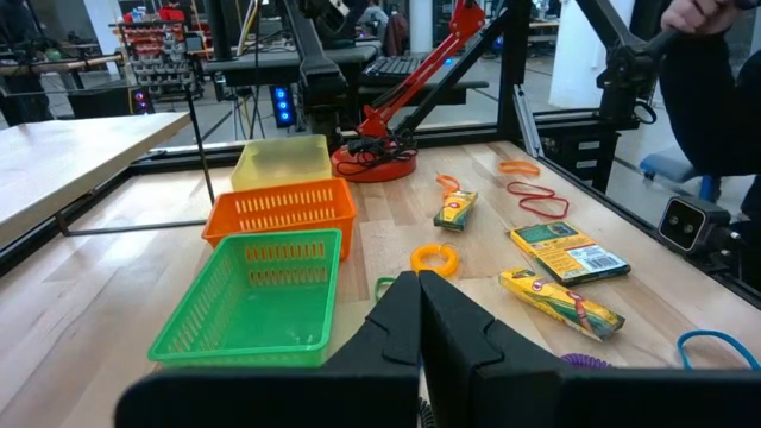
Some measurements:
[request] In a selfie-style mirrored version of this photo, is the yellow crayon box at (583, 314) on the left side?
[reply] Yes.
[request] Which direction, right or left, would you tug the yellow crayon box at (583, 314) to get it nearer the middle of the image?
[reply] Left.
